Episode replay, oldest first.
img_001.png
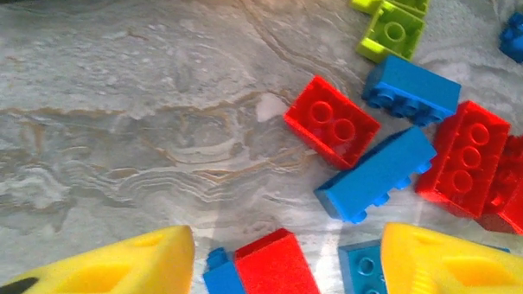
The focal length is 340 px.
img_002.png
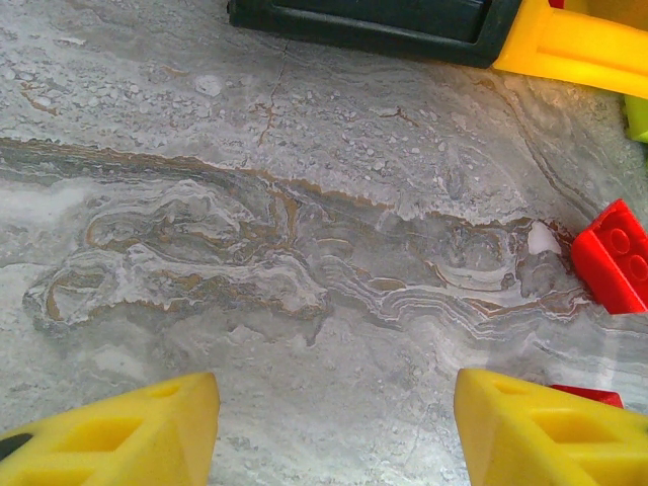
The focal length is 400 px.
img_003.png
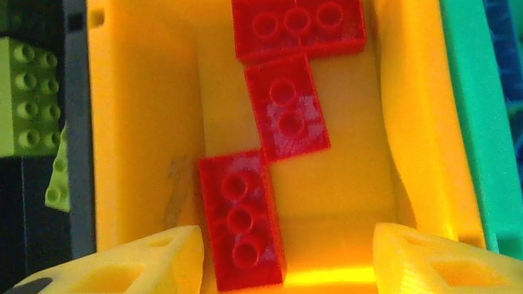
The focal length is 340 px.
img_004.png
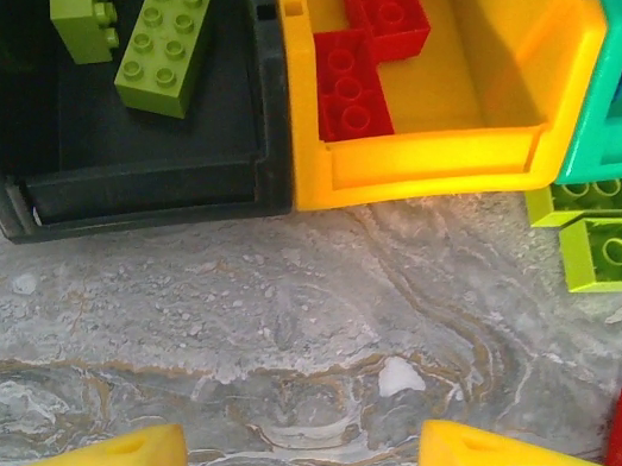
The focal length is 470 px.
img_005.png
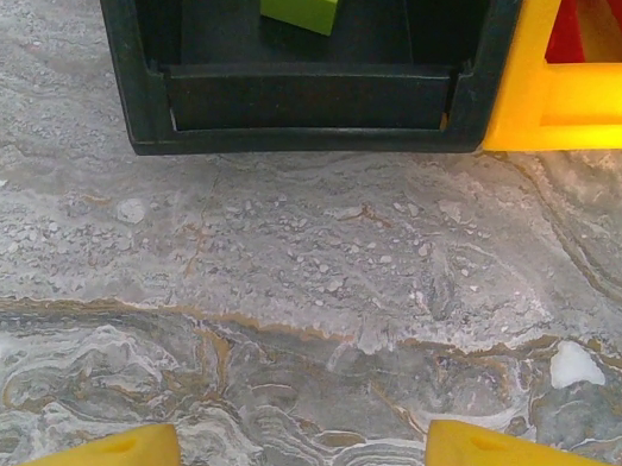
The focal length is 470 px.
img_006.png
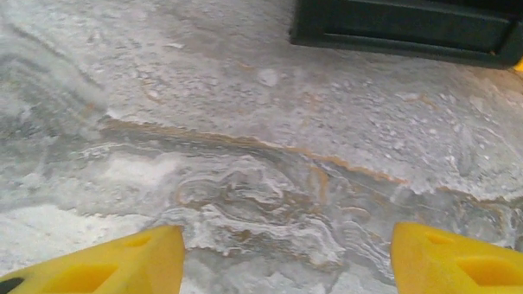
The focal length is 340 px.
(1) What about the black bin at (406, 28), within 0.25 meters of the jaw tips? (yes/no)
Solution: yes
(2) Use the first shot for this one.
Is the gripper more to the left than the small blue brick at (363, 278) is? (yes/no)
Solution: yes
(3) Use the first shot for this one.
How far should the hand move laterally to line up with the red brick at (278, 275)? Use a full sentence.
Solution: The arm's lateral step to align the jaws with the red brick at (278, 275) is 0.003 meters left.
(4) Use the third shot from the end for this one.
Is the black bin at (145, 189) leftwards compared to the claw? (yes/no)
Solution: yes
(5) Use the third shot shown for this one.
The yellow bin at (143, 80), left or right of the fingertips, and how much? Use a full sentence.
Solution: The lateral shift required before the jaws line up with the yellow bin at (143, 80) is 0.057 meters left.
